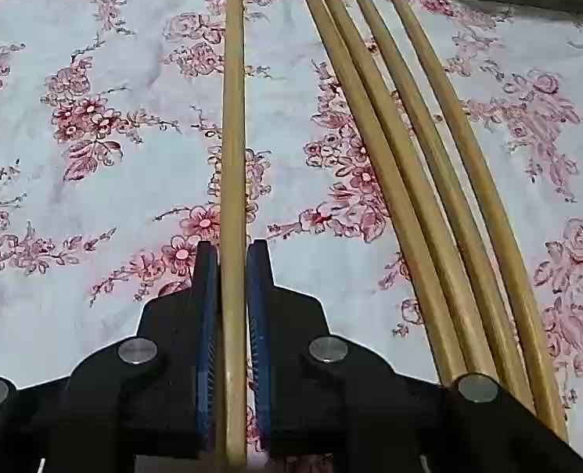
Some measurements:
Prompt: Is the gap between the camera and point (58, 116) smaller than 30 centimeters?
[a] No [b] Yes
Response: b

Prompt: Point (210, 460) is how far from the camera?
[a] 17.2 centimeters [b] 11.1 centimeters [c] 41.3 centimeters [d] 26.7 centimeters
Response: b

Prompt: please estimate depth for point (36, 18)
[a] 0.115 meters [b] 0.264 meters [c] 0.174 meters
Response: c

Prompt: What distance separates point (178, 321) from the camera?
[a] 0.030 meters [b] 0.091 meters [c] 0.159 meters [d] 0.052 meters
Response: b

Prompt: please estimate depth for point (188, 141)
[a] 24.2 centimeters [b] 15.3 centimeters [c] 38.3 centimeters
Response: b

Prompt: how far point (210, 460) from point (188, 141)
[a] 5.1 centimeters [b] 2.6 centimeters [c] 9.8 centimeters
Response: c

